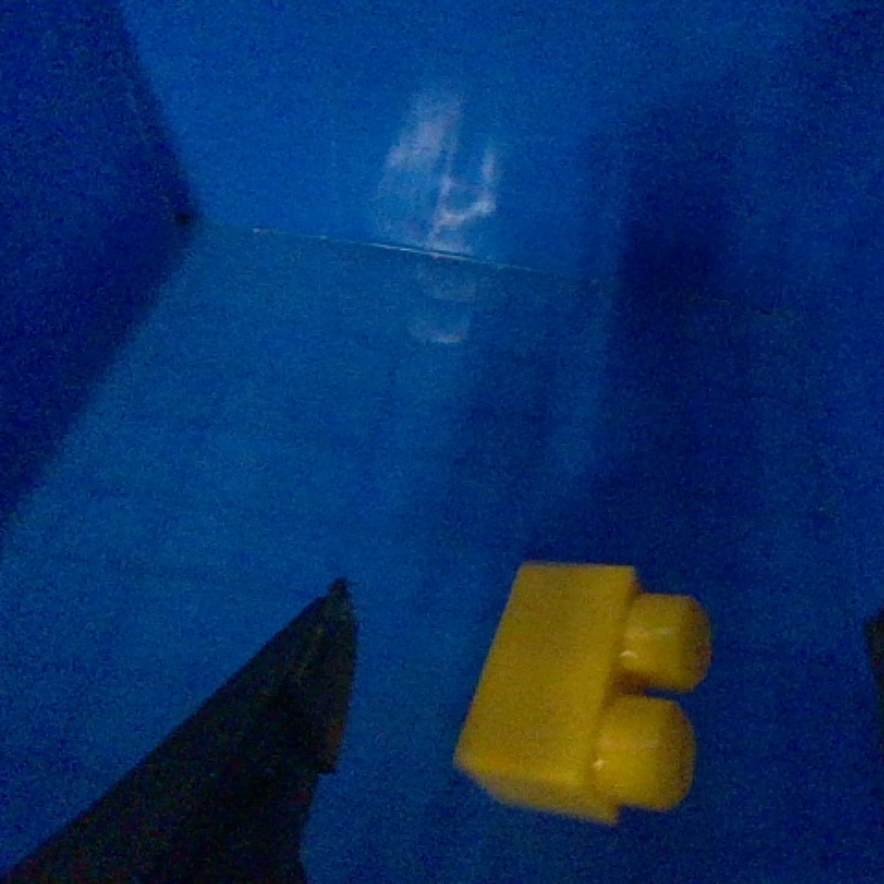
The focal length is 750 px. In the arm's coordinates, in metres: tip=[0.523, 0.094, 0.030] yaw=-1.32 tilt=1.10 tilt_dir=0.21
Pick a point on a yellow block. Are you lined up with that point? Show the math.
Yellow block: at (581, 691)
Spot straight below the gripper: (556, 760)
Error right in the picture ≈ 0.006 m
Error up in the picture ≈ 0.016 m
Picture right, in the arm's axes = (cos(yaw), sin(yaw)) = (cos(-1.32), sin(-1.32)) = (0.248, -0.969)
Picture up, in the arm's axes = (-sin(yaw), cos(yaw)) = (0.969, 0.248)
Move = error right · picture right + error up · picture up = 0.006 · (0.248, -0.969) + 0.016 · (0.969, 0.248) = (0.017, -0.002) m
Target = tip + move = (0.523, 0.094) + (0.017, -0.002) = (0.540, 0.092) m
Length of the move = √(0.017² + (-0.002)²) = 0.017 m
Lined up (within 0.02 m)? 0.017 < 0.02, so yes
